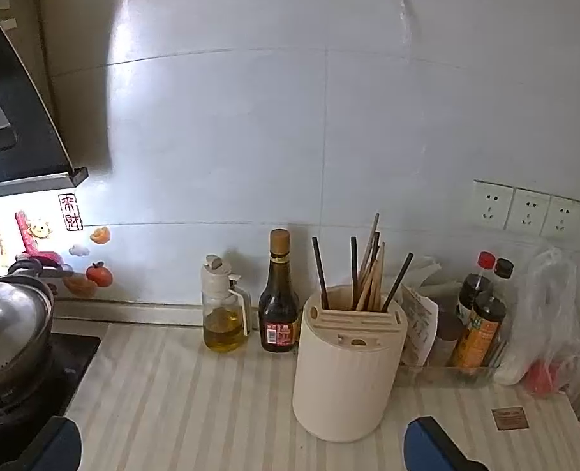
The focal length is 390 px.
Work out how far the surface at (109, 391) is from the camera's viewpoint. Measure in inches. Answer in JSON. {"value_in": 23.4}
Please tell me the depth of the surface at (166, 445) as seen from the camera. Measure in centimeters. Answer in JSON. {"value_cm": 51.6}
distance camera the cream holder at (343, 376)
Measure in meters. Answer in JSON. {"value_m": 0.473}
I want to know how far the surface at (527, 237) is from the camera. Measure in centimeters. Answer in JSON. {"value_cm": 66.7}
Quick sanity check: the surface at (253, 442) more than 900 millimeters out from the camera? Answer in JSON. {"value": false}
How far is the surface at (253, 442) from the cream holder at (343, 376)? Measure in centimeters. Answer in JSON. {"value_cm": 19.6}
